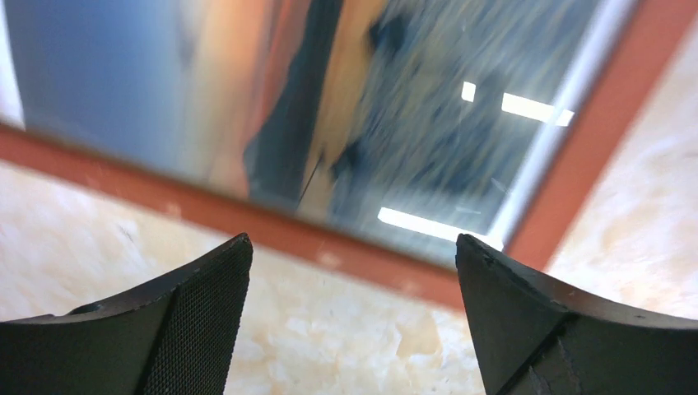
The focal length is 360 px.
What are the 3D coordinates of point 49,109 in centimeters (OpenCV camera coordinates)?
(-17.6, -5.0, 20.2)

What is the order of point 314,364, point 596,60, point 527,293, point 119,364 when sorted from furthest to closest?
point 314,364, point 596,60, point 527,293, point 119,364

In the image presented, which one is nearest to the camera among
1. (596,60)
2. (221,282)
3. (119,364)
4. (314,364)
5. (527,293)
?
(119,364)

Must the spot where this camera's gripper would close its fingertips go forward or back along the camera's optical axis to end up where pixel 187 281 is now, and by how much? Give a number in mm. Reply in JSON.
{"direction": "back", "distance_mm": 57}

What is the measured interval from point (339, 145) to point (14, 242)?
261mm

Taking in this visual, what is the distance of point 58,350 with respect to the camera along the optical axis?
0.05 meters

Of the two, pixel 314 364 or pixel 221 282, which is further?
pixel 314 364

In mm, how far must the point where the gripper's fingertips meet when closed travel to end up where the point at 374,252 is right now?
49

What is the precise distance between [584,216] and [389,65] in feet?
0.41

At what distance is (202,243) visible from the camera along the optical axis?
0.23m

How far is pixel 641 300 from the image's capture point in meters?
0.19

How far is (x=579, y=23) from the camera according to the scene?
0.478 ft

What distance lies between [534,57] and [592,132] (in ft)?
0.15

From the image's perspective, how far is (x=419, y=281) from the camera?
0.652ft

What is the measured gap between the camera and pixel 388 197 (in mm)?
181

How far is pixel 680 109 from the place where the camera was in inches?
6.01

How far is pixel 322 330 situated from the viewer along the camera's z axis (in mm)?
238

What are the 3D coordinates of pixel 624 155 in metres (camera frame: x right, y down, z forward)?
(0.126, -0.019, 0.164)

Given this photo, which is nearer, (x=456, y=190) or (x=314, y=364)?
(x=456, y=190)

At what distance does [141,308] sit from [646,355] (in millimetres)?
91

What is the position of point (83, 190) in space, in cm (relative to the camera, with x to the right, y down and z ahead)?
(-17.5, -0.5, 22.7)

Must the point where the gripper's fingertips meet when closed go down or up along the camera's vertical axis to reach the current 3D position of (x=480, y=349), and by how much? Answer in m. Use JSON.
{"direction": "down", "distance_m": 0.033}

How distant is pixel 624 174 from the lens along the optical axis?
0.548 feet

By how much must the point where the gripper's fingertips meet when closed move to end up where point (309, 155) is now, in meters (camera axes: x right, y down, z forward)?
(-0.023, -0.040, 0.032)

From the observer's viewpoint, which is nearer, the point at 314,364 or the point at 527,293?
the point at 527,293

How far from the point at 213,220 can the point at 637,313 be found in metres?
0.20

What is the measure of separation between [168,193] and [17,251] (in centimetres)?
15.0
